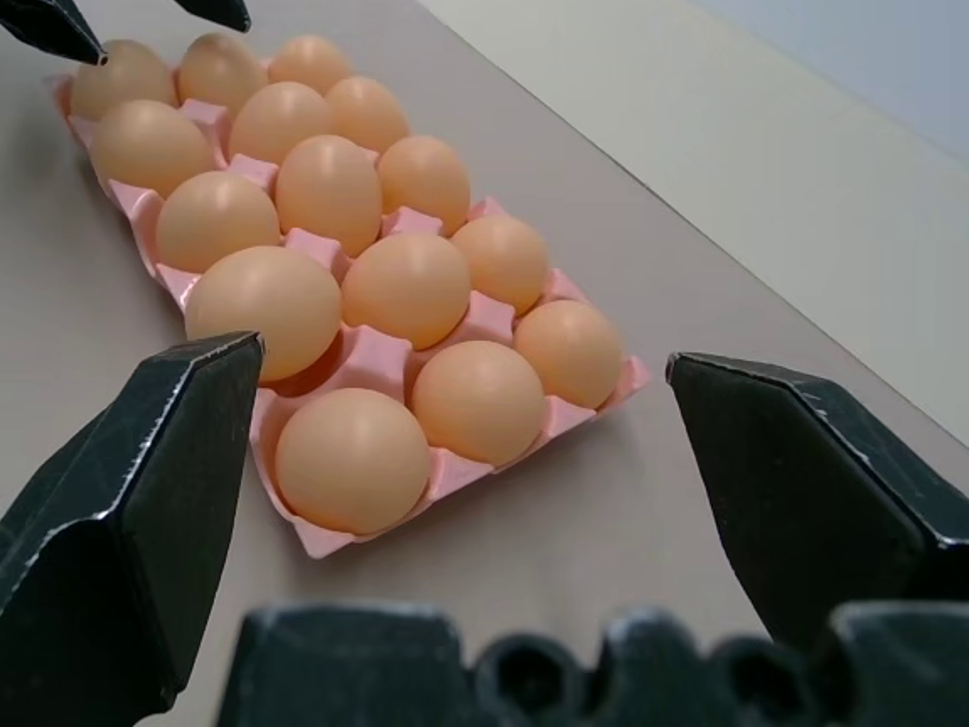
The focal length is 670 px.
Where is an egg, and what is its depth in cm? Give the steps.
Location: (273, 292)
Endpoints: (206, 271), (329, 344)
Apparent span = sqrt((329 - 206)^2 + (344 - 271)^2) = 143 px
Actual span ≈ 4.2 cm
Depth = focal length * actual span / apparent span = 670 * 4.2 / 143 = 19.7 cm
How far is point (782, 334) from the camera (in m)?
0.316
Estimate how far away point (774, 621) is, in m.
0.076
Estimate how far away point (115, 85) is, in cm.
26.6
